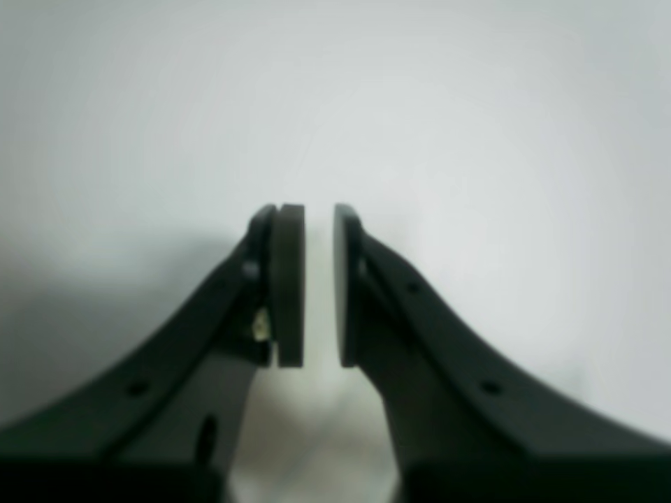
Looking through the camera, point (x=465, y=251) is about 19 centimeters away.
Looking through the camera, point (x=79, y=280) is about 18 centimeters away.
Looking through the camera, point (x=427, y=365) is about 6 centimeters away.
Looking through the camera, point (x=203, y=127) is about 21 centimeters away.
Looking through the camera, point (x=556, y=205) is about 21 centimeters away.
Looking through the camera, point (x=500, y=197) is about 21 centimeters away.
